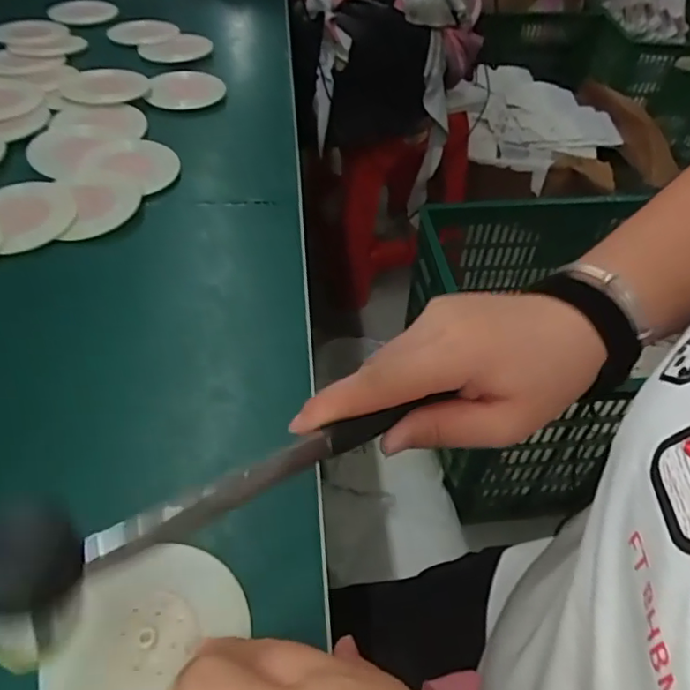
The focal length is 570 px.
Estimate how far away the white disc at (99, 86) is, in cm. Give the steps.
Opposite edges: (59, 87), (150, 87)
Real size ≈ 9.8 cm
Apparent size = 150 - 59 = 91 px
Distance = focal length × real size / apparent size = 570 × 9.8 / 91 = 61.4 cm
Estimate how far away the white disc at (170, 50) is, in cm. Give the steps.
Opposite edges: (139, 54), (212, 43)
Real size ≈ 9.3 cm
Apparent size = √((212 - 139)² + (54 - 43)²) = 74 px
Distance = focal length × real size / apparent size = 570 × 9.3 / 74 = 71.6 cm
